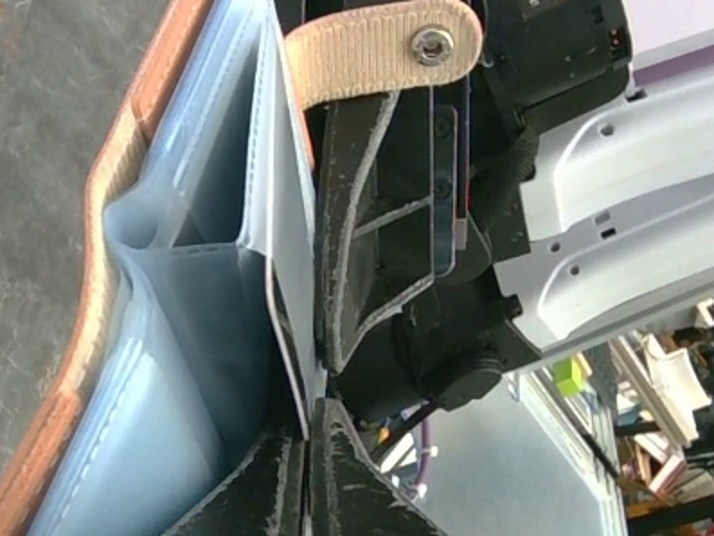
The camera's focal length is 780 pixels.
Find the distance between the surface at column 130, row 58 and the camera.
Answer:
Looks like 52 centimeters.
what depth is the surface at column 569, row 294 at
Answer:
I'd estimate 43 centimeters.
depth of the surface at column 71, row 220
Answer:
I'd estimate 40 centimeters.
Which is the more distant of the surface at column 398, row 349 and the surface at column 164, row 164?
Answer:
That would be the surface at column 398, row 349.
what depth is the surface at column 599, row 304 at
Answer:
Around 44 centimeters.
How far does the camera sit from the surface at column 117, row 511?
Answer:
Estimated at 9 centimeters.
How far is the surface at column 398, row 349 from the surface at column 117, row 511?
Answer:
Around 41 centimeters.
